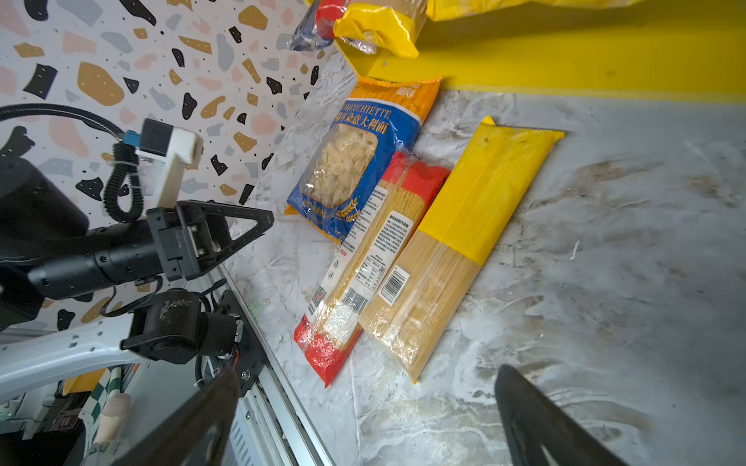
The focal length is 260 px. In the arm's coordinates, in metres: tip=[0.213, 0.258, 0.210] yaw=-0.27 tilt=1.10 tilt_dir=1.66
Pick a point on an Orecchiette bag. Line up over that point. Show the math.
Orecchiette bag: pixel (377, 125)
Where the gripper would land: (486, 383)
Error right in the image ≈ -0.067 m
Error up in the image ≈ 0.306 m
Image right, in the arm's axes = (cos(yaw), sin(yaw)) = (cos(-0.27), sin(-0.27)) = (0.964, -0.267)
Image up, in the arm's axes = (-sin(yaw), cos(yaw)) = (0.267, 0.964)
Move = error right · image right + error up · image up = -0.067 · (0.964, -0.267) + 0.306 · (0.267, 0.964) = (0.017, 0.313) m
Goal = tip + move = (0.213, 0.258) + (0.017, 0.313) = (0.230, 0.571) m
Length of the move = √(0.017² + 0.313²) = 0.313 m
Lined up before the move (within 0.02 m)? 0.313 ≥ 0.02, so no
